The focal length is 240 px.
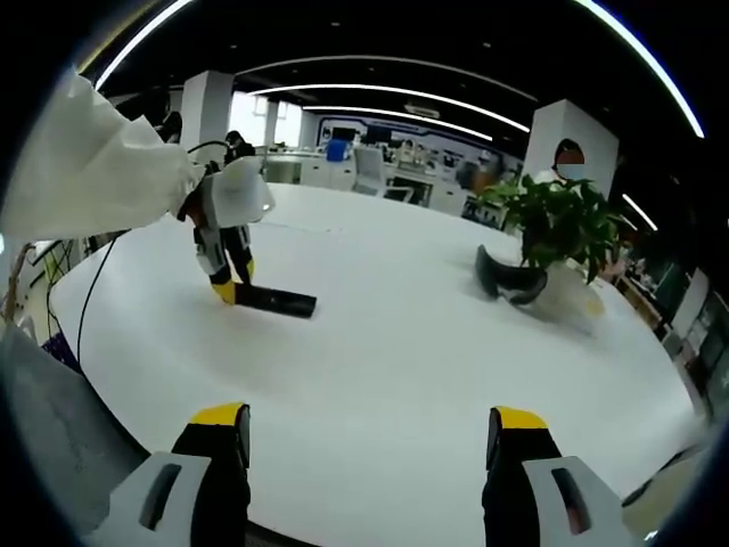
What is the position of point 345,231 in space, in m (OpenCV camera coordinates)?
(-0.055, -0.163, 0.622)

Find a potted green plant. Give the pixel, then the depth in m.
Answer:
(558,222), 0.358 m

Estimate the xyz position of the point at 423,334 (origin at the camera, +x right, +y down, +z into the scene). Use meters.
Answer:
(0.082, 0.059, 0.336)

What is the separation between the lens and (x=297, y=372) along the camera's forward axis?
25.1cm

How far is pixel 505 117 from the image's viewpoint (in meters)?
3.163

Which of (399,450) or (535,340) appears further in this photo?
(535,340)

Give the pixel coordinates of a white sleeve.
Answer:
(91, 171)

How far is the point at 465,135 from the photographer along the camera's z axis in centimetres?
418.0

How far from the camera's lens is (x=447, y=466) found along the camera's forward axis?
17.8 cm

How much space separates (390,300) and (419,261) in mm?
185

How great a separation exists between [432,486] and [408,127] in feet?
19.543

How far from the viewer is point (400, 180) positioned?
2.450m

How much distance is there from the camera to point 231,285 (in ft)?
0.985

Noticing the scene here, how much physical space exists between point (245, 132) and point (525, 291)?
17.223 ft

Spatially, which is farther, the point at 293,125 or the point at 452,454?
the point at 293,125

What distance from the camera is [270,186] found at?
104.5cm

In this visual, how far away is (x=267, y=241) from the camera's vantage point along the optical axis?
51.6 cm

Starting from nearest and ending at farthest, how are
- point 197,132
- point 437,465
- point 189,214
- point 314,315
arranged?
point 437,465 → point 189,214 → point 314,315 → point 197,132

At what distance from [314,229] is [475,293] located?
1.386 feet
